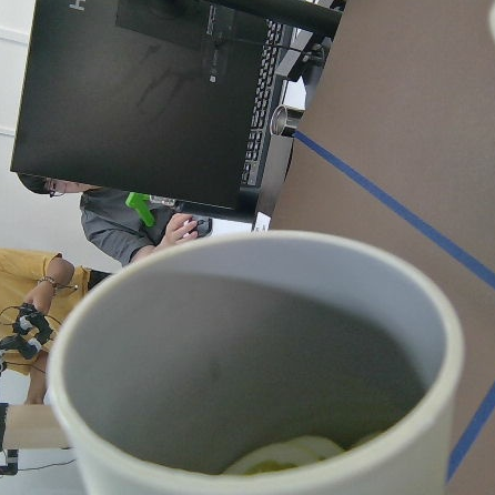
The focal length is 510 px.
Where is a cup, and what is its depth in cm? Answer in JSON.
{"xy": [233, 345], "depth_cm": 14.0}
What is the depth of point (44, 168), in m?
0.651
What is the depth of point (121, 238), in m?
1.616
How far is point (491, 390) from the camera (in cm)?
37.0
